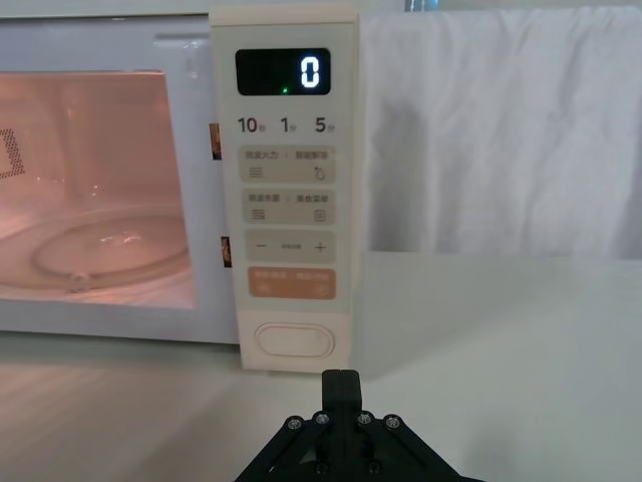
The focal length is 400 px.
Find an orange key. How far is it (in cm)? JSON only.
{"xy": [293, 282], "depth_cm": 26.6}
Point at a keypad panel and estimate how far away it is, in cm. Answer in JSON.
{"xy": [293, 340], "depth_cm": 28.4}
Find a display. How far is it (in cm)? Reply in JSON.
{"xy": [283, 73], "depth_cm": 21.7}
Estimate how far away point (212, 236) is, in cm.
26.2
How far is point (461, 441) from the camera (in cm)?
25.6
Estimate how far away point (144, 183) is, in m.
0.551
